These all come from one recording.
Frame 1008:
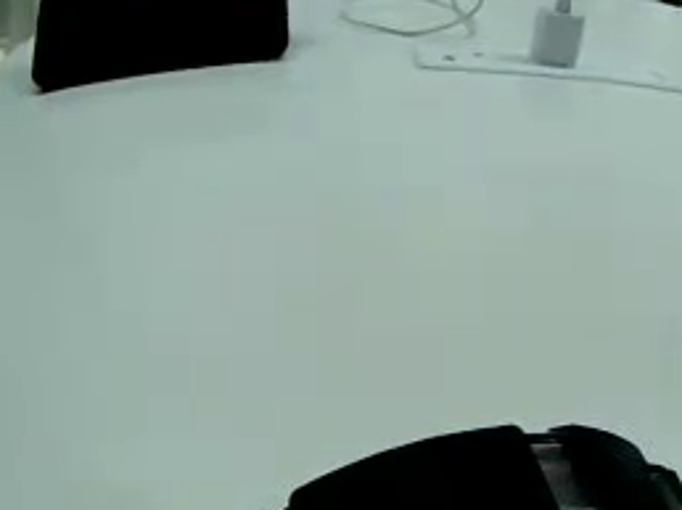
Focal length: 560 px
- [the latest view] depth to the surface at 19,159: 321 mm
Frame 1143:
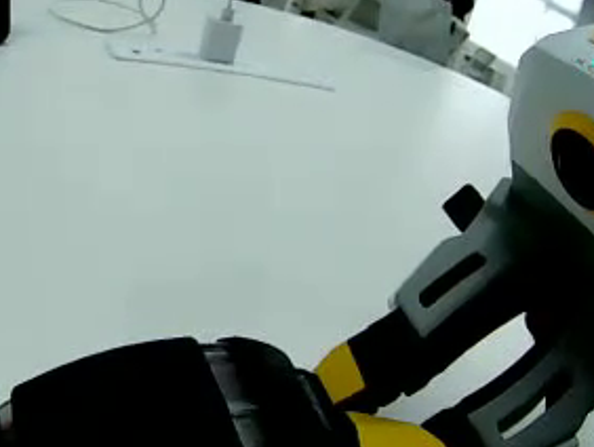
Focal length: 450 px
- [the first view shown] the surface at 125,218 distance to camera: 266 mm
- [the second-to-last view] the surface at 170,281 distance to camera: 229 mm
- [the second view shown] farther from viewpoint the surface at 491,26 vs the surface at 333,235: the surface at 491,26
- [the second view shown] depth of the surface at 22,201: 201 mm
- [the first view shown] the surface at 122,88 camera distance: 406 mm
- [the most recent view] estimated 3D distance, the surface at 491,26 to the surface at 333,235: 6113 mm
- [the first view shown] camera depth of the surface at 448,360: 194 mm
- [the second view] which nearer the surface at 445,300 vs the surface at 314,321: the surface at 445,300
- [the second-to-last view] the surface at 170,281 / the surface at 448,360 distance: 118 mm
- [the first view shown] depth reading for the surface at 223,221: 263 mm
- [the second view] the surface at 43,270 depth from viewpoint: 175 mm
